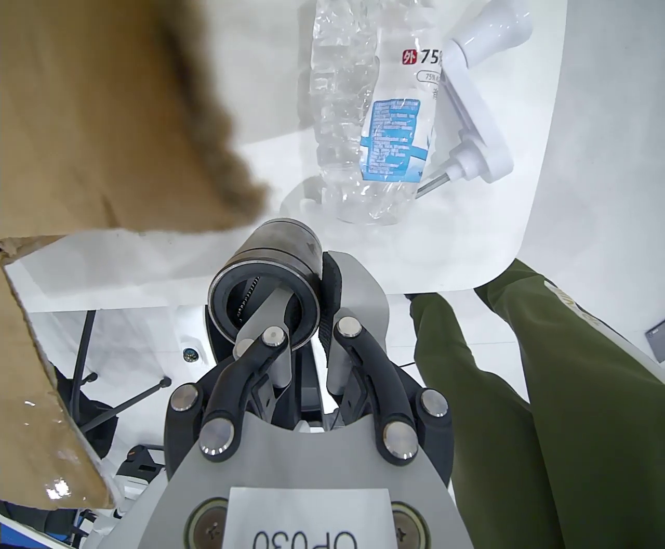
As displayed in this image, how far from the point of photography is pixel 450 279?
0.240 meters

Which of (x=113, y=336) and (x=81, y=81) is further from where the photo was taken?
(x=113, y=336)

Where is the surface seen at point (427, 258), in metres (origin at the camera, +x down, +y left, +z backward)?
(-0.012, -0.107, -0.231)

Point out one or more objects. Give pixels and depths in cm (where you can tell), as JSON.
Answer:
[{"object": "steel cylinder", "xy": [275, 253], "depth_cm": 11.0}, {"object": "white pump", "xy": [478, 104], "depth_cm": 14.8}, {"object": "clear bottle", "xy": [363, 113]}]

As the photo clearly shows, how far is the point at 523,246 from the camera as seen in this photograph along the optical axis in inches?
31.68

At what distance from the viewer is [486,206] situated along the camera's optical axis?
7.99 inches

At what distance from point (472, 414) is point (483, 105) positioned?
0.510 m

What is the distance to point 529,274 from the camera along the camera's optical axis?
0.549 metres

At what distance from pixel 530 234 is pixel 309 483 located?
41.39 inches

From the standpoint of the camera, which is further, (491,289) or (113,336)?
(113,336)

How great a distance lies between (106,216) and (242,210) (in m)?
0.137

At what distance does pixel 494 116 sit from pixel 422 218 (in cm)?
9.1

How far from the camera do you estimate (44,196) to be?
23.5 centimetres

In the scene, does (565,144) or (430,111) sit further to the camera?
(565,144)

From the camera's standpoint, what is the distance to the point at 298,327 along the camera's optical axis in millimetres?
116

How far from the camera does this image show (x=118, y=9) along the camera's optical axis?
158mm

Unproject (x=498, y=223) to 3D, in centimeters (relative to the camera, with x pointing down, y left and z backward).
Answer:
(-4.2, -16.3, -20.8)

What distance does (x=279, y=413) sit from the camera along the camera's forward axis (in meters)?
0.711
